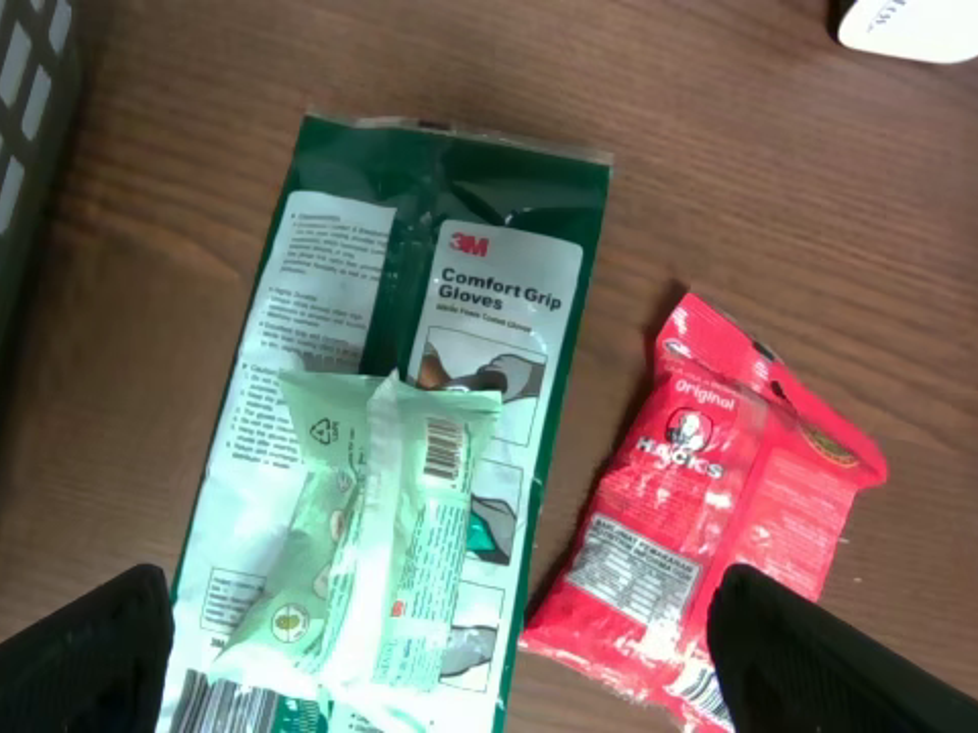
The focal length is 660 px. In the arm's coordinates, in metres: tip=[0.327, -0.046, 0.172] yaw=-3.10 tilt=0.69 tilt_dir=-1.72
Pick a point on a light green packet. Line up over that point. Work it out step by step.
Light green packet: at (341, 634)
Going straight down, the gripper lands at: (370, 552)
Offset right in the picture ≈ -0.008 m
Offset up in the picture ≈ -0.027 m
Picture right, in the arm's axes = (cos(yaw), sin(yaw)) = (cos(-3.10), sin(-3.10)) = (-0.999, -0.042)
Picture up, in the arm's axes = (-sin(yaw), cos(yaw)) = (0.042, -0.999)
Move = offset right × picture right + offset up × picture up = -0.008 × (-0.999, -0.042) + (-0.027) × (0.042, -0.999) = (0.007, 0.027) m
New position = tip + move = (0.327, -0.046) + (0.007, 0.027) = (0.334, -0.019) m
Length of the move = √(0.007² + 0.027²) = 0.028 m
Lined up before the move (within 0.02 m)? 0.028 ≥ 0.02, so no
